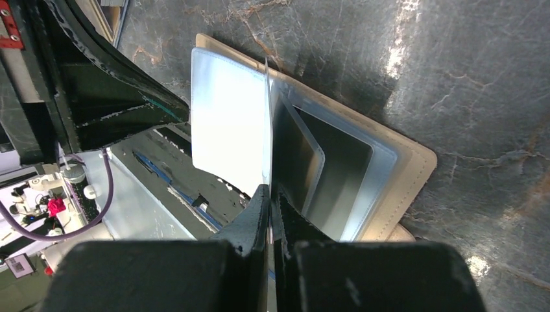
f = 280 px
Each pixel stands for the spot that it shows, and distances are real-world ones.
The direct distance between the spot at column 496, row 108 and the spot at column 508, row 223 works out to 43 mm.
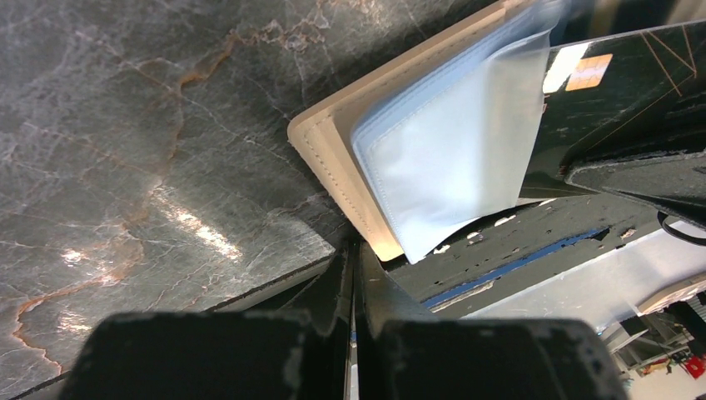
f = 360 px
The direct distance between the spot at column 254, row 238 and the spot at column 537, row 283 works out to 219 mm.
